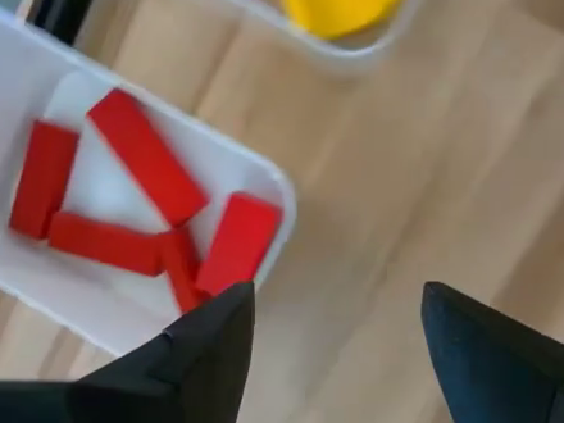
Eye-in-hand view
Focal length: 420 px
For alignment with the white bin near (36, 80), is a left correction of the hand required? Yes.
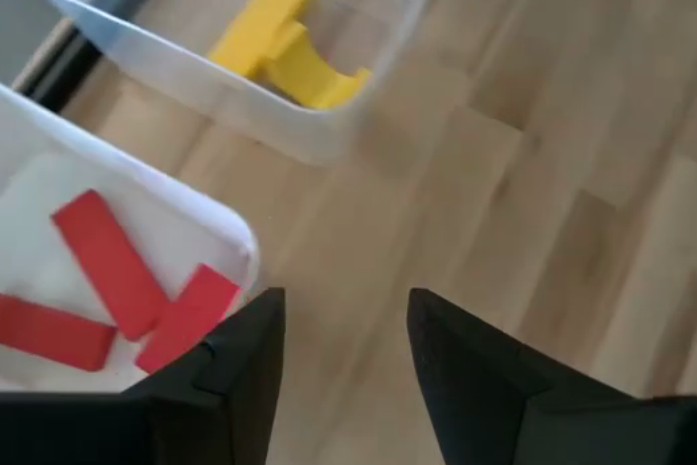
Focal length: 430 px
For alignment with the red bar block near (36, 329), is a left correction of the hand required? Yes.
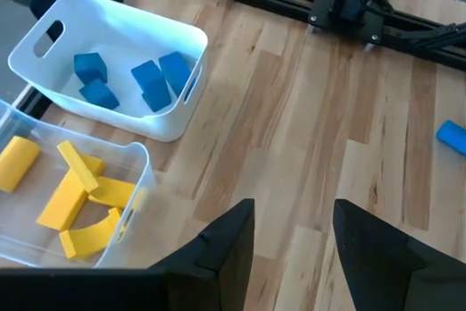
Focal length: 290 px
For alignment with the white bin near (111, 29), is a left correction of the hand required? Yes.
